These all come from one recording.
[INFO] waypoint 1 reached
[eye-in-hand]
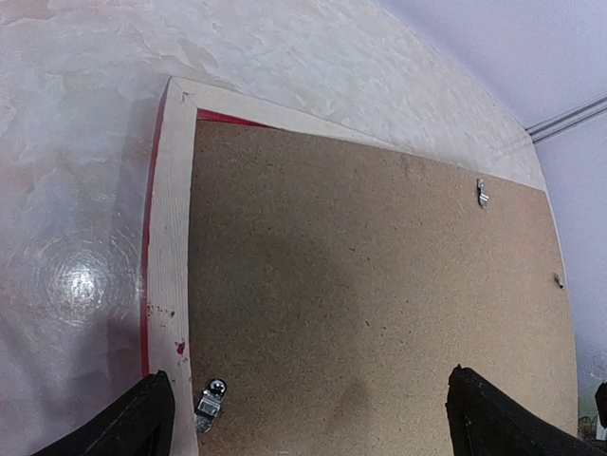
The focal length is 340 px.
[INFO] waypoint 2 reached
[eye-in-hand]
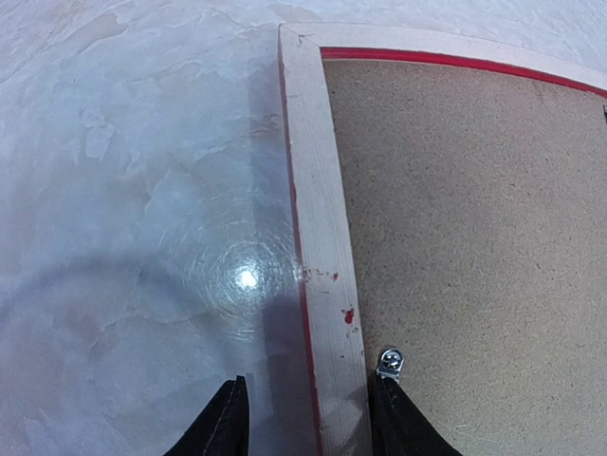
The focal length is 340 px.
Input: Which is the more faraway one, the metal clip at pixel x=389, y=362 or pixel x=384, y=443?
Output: The metal clip at pixel x=389, y=362
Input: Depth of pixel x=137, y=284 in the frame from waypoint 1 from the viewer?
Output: 4.7 inches
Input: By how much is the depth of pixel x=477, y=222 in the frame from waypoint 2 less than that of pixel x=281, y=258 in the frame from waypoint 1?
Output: 1.0 inches
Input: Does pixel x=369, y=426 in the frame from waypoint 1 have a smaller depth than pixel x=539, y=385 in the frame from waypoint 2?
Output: No
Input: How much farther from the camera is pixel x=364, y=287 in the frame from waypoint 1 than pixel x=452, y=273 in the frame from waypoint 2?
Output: 1.8 inches
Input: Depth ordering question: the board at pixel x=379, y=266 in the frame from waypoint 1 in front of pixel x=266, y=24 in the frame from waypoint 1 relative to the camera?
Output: Yes
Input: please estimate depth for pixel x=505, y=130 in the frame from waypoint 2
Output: 5.0 inches
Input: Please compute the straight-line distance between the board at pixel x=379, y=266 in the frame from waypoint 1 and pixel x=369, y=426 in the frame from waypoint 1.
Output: 3.1 inches
